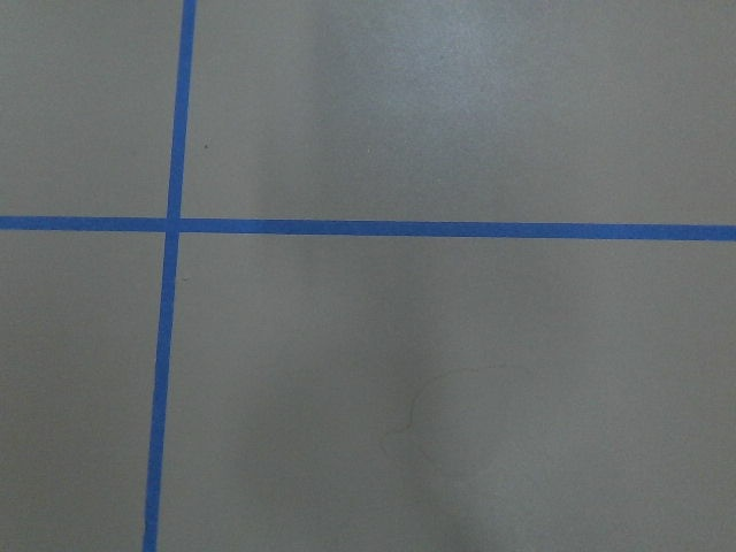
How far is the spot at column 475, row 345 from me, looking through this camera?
35.1 cm.

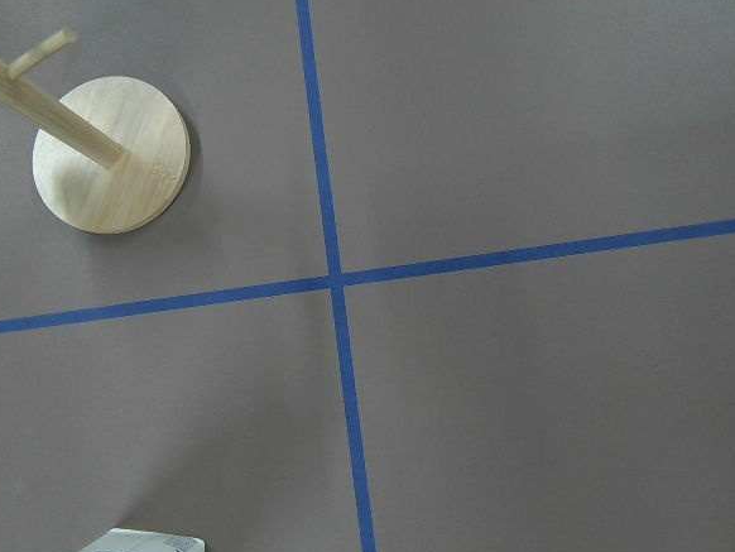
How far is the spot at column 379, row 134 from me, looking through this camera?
46.1 cm.

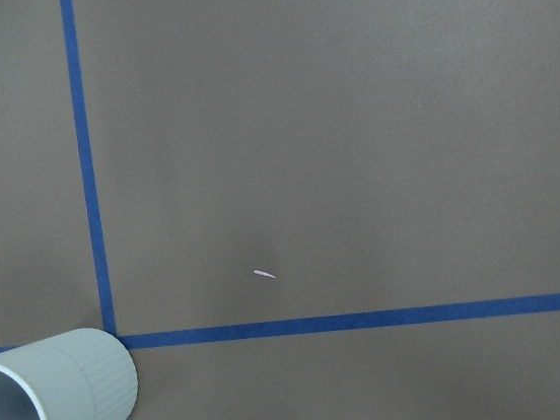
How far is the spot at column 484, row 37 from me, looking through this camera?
28.5 cm.

